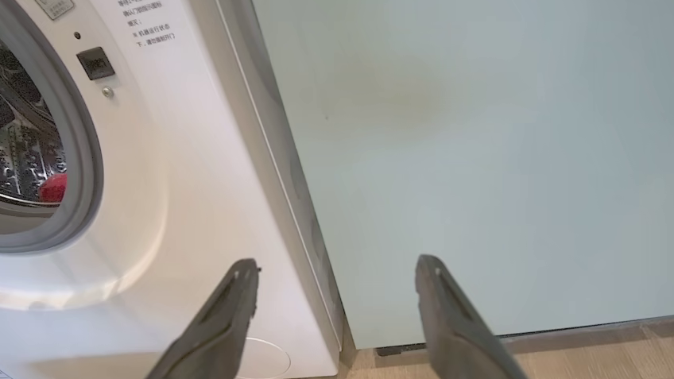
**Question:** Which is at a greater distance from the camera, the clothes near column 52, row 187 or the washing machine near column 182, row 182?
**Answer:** The clothes.

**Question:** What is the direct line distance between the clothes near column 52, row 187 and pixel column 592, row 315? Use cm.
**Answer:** 74.5 centimeters.

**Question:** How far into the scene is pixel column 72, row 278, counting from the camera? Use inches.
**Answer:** 18.2 inches.

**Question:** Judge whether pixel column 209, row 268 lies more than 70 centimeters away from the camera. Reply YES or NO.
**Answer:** NO.

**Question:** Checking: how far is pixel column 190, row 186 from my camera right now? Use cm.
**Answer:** 35.6 centimeters.

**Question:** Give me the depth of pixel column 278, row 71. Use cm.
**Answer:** 29.8 centimeters.

